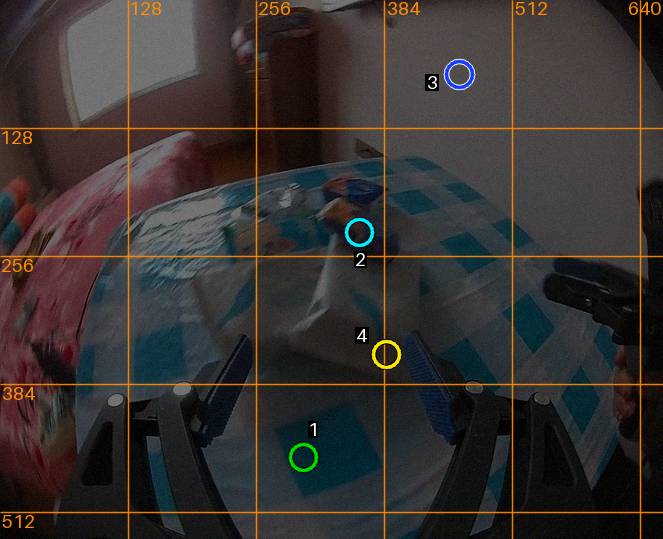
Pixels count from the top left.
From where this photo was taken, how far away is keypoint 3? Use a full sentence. The distance from the camera to keypoint 3 is 0.47 m.
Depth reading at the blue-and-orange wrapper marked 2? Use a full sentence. The blue-and-orange wrapper marked 2 sits 0.21 m from the camera.
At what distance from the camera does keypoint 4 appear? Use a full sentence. The distance between the lens and keypoint 4 is 0.16 m.
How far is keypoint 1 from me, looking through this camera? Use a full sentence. Keypoint 1 lies at roughly 0.13 m from the camera.
